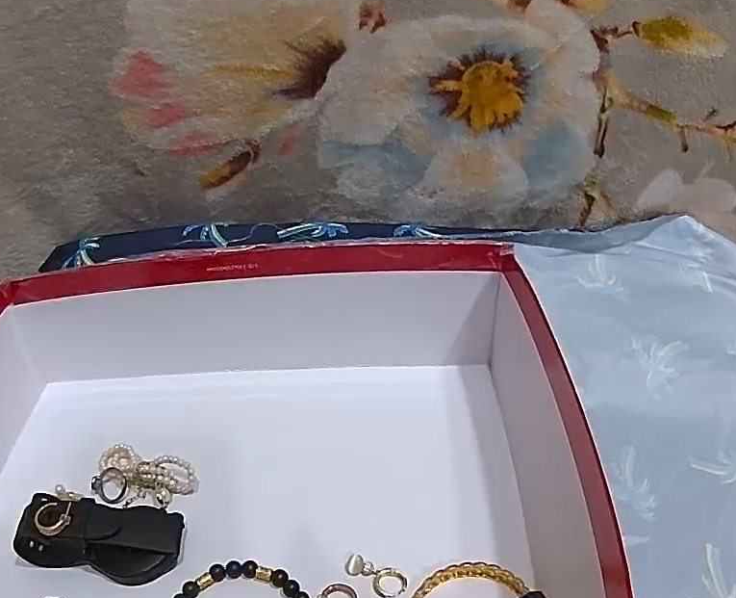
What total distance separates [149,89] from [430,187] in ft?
0.737

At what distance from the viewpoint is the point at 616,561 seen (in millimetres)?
172

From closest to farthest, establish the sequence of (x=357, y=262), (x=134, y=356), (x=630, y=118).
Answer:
(x=357, y=262), (x=134, y=356), (x=630, y=118)

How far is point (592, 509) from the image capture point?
0.660 ft

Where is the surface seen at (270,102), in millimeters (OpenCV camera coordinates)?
(-66, -146, 417)

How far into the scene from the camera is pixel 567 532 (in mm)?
224

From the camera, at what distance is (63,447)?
33.8cm

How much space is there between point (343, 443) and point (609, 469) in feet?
0.528

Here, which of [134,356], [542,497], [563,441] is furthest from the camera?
[134,356]

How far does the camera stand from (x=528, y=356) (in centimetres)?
30.4

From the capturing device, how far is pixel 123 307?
1.183ft

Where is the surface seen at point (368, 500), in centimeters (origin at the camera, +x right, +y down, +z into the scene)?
(0.1, 10.5, 30.1)

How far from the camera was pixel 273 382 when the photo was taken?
0.380m

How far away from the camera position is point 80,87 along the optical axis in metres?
0.384

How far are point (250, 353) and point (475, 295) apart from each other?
0.148m

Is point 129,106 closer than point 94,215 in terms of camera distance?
Yes

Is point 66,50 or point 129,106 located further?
point 129,106

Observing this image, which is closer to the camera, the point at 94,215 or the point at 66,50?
the point at 66,50

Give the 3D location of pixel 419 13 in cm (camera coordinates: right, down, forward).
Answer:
(4.0, -19.9, 37.9)

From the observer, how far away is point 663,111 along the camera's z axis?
42.5 cm

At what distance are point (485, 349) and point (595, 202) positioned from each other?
0.209 metres

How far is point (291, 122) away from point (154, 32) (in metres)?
0.121

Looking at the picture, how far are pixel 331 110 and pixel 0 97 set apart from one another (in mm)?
249
